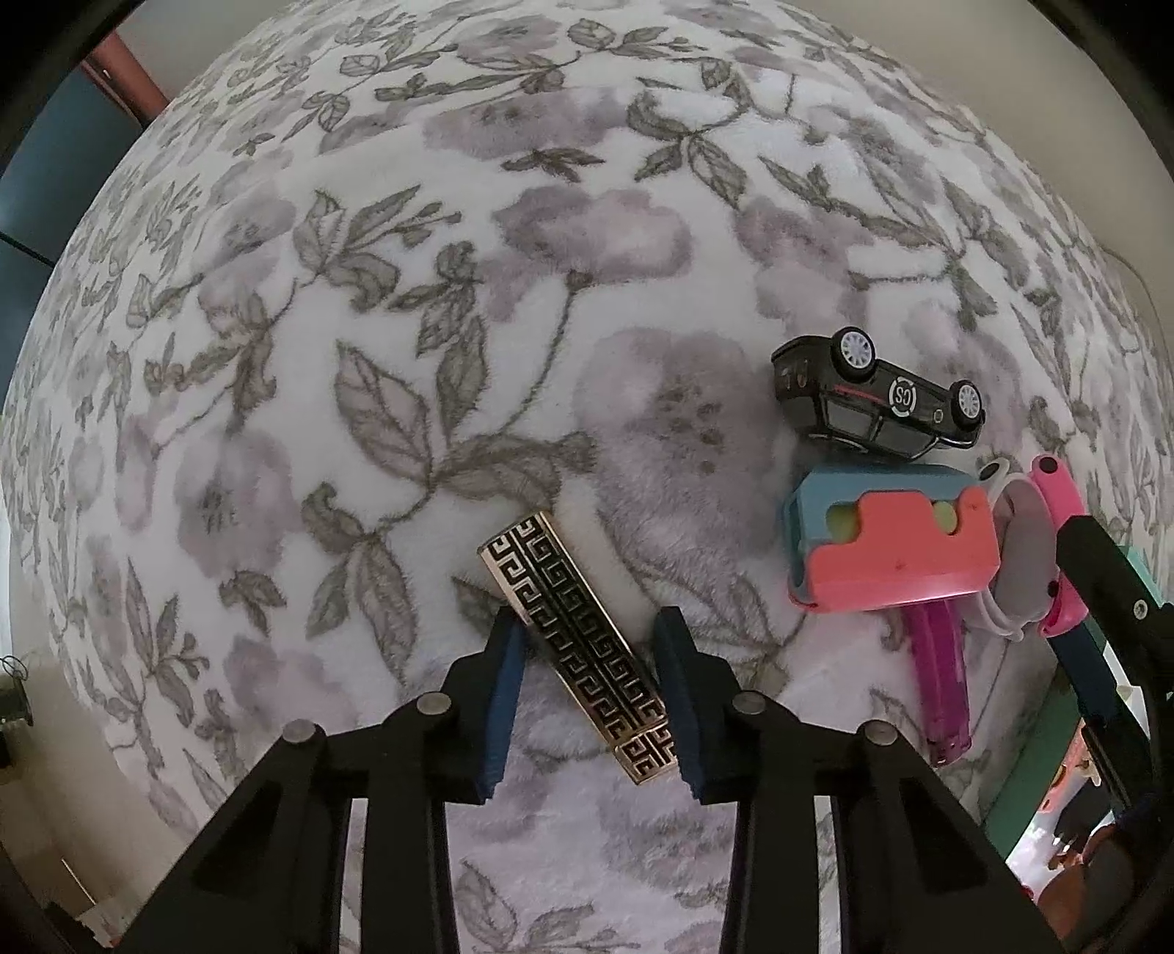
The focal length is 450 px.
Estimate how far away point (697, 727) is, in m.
0.075
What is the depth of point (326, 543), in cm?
12.8
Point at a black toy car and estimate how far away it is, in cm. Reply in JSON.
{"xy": [833, 389], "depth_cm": 9.9}
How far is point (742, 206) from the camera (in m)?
0.133
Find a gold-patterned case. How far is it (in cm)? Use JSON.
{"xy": [527, 558], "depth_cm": 12.3}
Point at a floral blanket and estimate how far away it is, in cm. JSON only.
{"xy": [422, 276], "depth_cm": 13.4}
